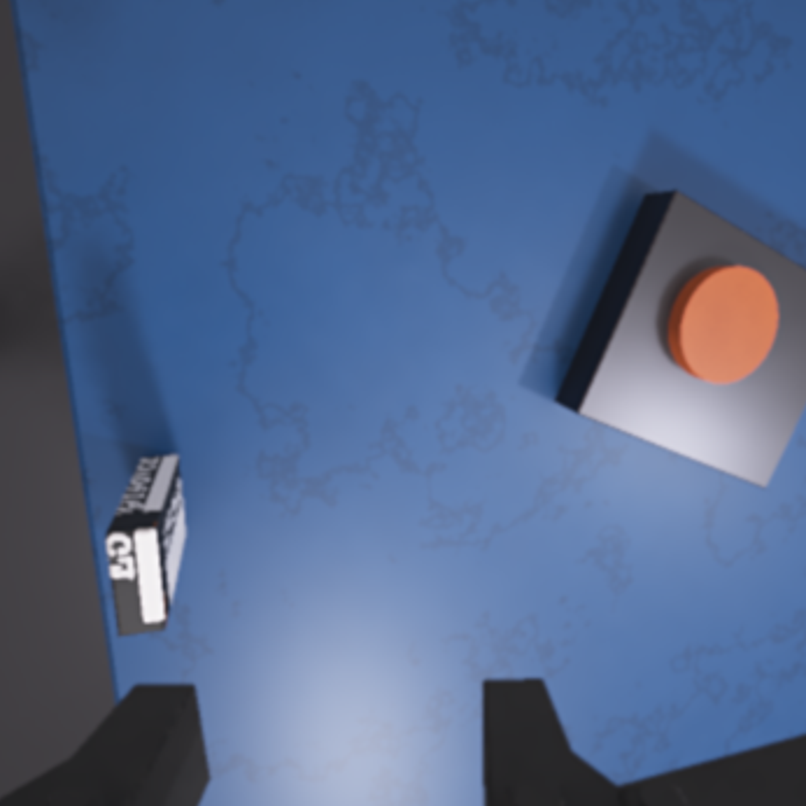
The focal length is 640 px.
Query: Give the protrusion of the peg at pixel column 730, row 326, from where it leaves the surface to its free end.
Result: 7 mm.
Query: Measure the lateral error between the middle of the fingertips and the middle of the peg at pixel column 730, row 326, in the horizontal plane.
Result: 162 mm.
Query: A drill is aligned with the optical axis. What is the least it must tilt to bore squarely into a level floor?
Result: 19°.
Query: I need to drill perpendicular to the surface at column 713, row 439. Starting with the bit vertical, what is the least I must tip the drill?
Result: 0°.
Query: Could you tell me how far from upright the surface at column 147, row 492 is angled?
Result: 0°.
